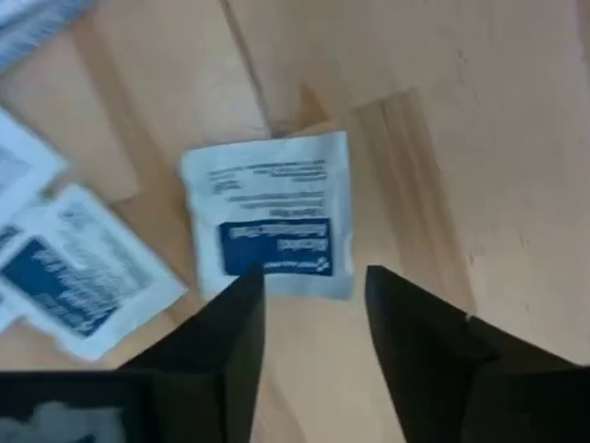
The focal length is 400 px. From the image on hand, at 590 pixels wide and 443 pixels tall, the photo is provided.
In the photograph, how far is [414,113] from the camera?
11.6 centimetres

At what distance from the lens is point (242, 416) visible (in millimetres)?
75

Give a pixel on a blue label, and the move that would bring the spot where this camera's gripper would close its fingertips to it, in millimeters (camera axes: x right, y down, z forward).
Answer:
[273,230], offset (-15, -16, 18)

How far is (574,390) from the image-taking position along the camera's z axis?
42 mm

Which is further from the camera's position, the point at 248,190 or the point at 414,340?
the point at 248,190

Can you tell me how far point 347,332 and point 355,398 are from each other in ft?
0.092

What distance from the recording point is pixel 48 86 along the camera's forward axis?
0.381ft

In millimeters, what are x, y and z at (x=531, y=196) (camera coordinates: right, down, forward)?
(71, -8, 123)

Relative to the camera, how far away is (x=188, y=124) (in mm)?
118

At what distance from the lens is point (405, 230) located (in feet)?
0.417

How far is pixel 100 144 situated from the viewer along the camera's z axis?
12.1 cm

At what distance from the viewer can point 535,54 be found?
110 millimetres

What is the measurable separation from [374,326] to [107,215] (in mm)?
88

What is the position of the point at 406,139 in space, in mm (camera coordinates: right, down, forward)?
(32, -24, 118)

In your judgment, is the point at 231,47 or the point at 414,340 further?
the point at 231,47

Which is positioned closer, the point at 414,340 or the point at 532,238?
the point at 414,340

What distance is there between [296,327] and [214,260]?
0.120 ft

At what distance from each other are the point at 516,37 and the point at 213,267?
110 millimetres
